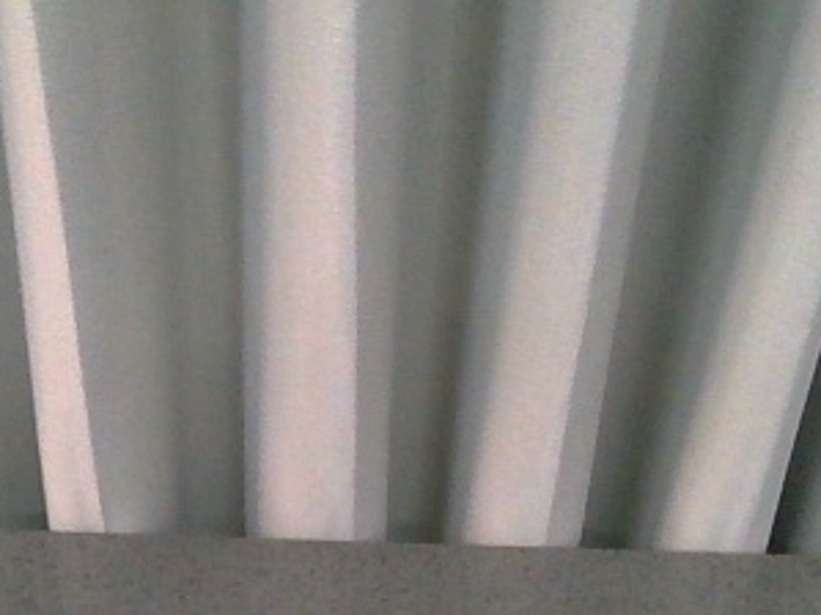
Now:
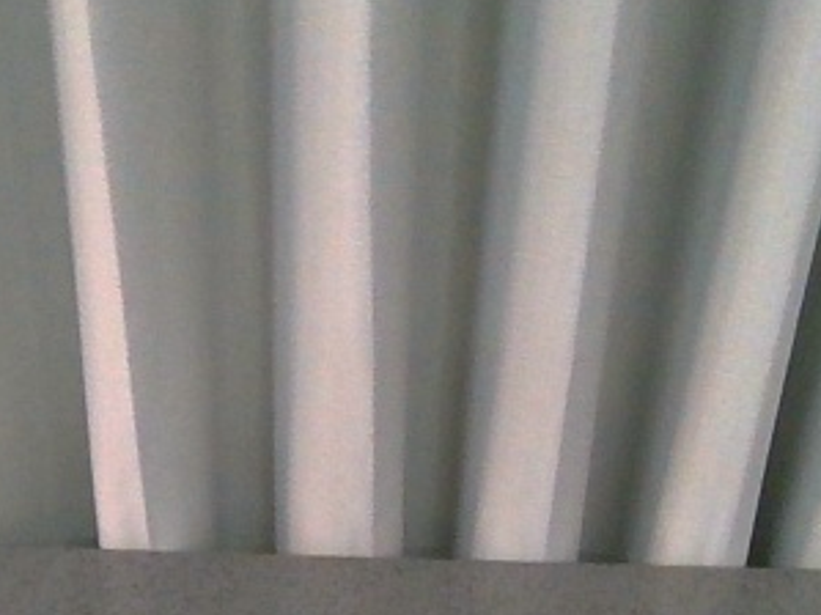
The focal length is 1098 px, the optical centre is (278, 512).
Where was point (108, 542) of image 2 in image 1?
[57, 522]
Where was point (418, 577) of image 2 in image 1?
[405, 565]
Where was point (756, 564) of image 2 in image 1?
[778, 551]
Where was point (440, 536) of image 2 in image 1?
[428, 521]
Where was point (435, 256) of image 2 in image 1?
[427, 204]
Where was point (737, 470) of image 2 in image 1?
[761, 449]
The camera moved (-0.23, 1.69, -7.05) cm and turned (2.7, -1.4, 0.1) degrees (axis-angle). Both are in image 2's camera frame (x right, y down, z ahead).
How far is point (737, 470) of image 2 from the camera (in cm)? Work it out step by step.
Same point in image 1: (761, 449)
Lens distortion: small
Corrected for the turn = (761, 449) rotated by (-2.7, 1.4, -0.1) degrees = (792, 500)
Shift in x = 792 − 737 = 55 px
Pixels from centre = 792 − 278 = 514 px
Depth = (focal length × move right − pixels from centre × move ahead) / shift = (1098 × (-0.23) − 514 × (-7.05)) / 55 = (-252.54 − (-3623.7)) / 55 = 3371.16 / 55 = 61.3 cm
